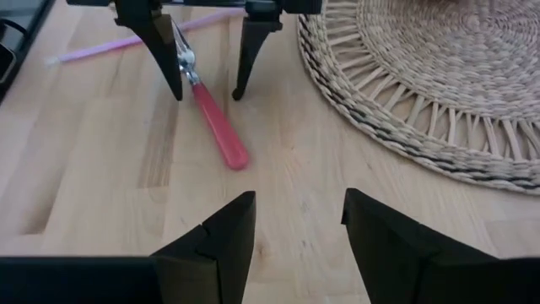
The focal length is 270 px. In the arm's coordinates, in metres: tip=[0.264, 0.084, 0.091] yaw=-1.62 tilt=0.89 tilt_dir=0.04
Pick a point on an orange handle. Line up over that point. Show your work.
Orange handle: at (233, 150)
Going straight down, the gripper lands at: (300, 248)
Gap right in the image ≈ -0.053 m
Gap up in the image ≈ 0.078 m
Image right, in the arm's axes = (cos(yaw), sin(yaw)) = (cos(-1.62), sin(-1.62)) = (-0.049, -0.999)
Image up, in the arm's axes = (-sin(yaw), cos(yaw)) = (0.999, -0.049)
Move = gap right × image right + gap up × image up = -0.053 × (-0.049, -0.999) + 0.078 × (0.999, -0.049) = (0.081, 0.049) m
Target = tip + move = (0.264, 0.084) + (0.081, 0.049) = (0.345, 0.133) m
Distance to move = √(0.081² + 0.049²) = 0.095 m
Already lined up (within 0.02 m)? 0.095 ≥ 0.02, so no
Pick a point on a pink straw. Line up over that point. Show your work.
Pink straw: at (196, 24)
Going straight down, the gripper lands at: (300, 248)
Gap right in the image ≈ -0.108 m
Gap up in the image ≈ 0.250 m
Image right, in the arm's axes = (cos(yaw), sin(yaw)) = (cos(-1.62), sin(-1.62)) = (-0.049, -0.999)
Image up, in the arm's axes = (-sin(yaw), cos(yaw)) = (0.999, -0.049)
Move = gap right × image right + gap up × image up = -0.108 × (-0.049, -0.999) + 0.250 × (0.999, -0.049) = (0.255, 0.096) m
Target = tip + move = (0.264, 0.084) + (0.255, 0.096) = (0.519, 0.180) m
Distance to move = √(0.255² + 0.096²) = 0.272 m
Already lined up (within 0.02 m)? 0.272 ≥ 0.02, so no
